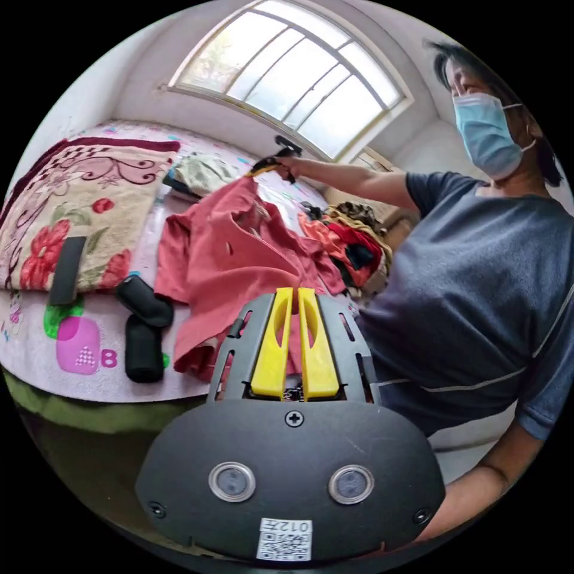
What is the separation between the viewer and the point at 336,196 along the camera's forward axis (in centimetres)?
200.2

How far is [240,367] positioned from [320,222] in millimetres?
1113

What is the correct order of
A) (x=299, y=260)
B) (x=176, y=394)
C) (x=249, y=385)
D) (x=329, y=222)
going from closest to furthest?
1. (x=249, y=385)
2. (x=176, y=394)
3. (x=299, y=260)
4. (x=329, y=222)

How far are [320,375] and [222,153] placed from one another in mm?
1718

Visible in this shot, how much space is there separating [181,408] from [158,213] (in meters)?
0.611

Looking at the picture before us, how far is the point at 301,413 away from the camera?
4.8 centimetres

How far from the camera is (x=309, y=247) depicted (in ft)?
2.673

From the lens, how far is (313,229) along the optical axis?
1.034 metres

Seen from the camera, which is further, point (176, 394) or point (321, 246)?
point (321, 246)

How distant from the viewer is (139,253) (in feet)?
1.170

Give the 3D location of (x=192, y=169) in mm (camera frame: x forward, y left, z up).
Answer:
(518, 400, 507)

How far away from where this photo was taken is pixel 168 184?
47.6 cm

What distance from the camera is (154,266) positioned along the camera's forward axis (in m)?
0.373

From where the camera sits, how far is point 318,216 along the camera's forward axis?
1.234 meters

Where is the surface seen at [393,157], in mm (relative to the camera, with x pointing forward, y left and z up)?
(1847, -1687, 2150)

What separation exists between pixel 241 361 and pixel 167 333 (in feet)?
1.176

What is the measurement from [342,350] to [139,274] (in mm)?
494

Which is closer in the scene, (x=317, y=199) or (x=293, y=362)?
(x=293, y=362)

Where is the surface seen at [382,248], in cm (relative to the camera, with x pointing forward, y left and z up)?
(102.6, -64.9, 29.8)

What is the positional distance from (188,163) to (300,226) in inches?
29.64

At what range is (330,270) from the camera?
0.870m

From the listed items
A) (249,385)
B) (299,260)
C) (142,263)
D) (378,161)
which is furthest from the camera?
(378,161)
